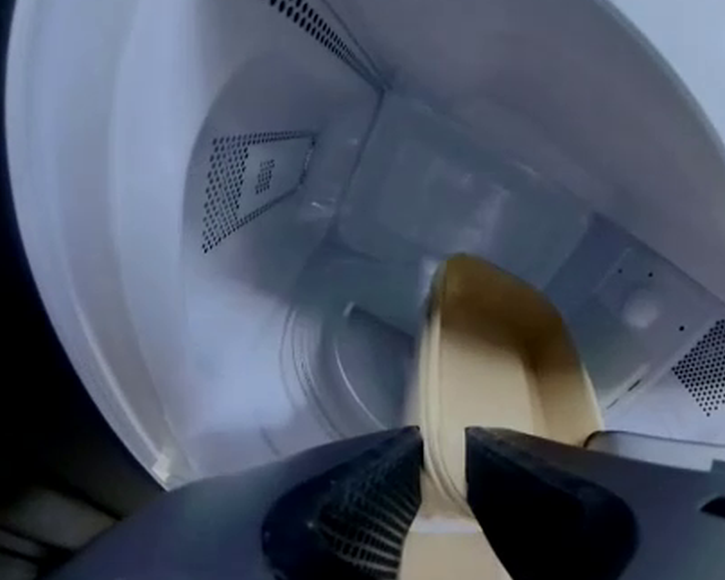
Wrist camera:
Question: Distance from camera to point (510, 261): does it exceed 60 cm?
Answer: no

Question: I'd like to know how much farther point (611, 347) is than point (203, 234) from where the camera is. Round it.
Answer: about 5 cm

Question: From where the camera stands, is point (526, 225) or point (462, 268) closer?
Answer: point (462, 268)

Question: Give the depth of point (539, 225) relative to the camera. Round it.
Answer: about 27 cm

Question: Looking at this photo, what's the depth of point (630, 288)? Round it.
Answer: about 17 cm

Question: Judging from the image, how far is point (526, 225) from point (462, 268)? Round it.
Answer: about 15 cm

